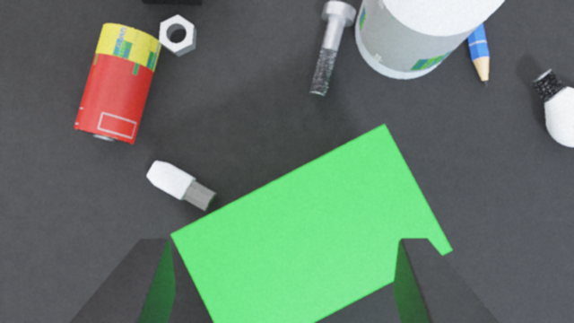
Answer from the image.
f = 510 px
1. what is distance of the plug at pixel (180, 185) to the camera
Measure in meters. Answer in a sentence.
Along the camera's viewing axis, the plug at pixel (180, 185) is 0.291 m out.
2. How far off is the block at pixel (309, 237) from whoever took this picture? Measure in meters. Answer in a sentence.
Seen from the camera, the block at pixel (309, 237) lies at a depth of 0.216 m.
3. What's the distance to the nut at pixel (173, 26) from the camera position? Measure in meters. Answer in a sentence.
As far as I can tell, the nut at pixel (173, 26) is 0.304 m from the camera.
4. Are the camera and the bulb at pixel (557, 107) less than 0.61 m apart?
yes
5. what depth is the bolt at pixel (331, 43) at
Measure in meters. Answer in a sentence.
The scene depth at the bolt at pixel (331, 43) is 0.293 m.
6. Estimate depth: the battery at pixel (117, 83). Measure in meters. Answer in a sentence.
In this image, the depth of the battery at pixel (117, 83) is roughly 0.275 m.
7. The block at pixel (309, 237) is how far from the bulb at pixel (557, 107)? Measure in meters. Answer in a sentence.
The straight-line distance between the bulb at pixel (557, 107) and the block at pixel (309, 237) is 0.165 m.
